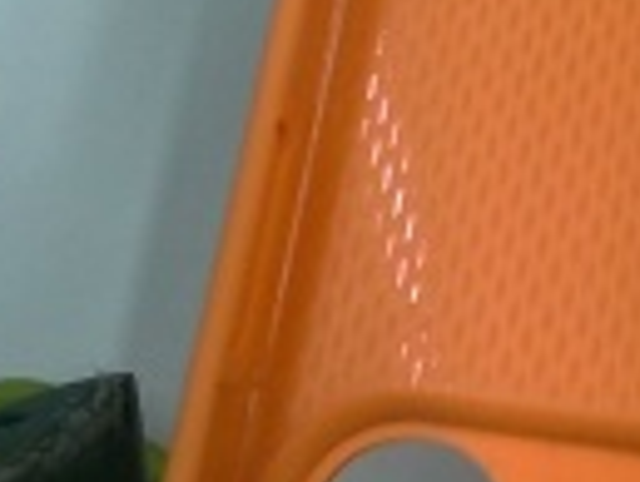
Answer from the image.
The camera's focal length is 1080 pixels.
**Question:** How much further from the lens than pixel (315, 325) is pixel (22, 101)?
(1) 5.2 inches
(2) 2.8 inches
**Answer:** 1

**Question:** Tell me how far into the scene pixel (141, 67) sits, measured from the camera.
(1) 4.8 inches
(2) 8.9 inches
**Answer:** 2

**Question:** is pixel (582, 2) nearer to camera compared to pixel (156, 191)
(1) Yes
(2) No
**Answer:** 1

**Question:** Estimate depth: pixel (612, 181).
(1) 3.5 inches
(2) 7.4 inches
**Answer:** 1

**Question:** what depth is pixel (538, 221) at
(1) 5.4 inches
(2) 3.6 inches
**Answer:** 2

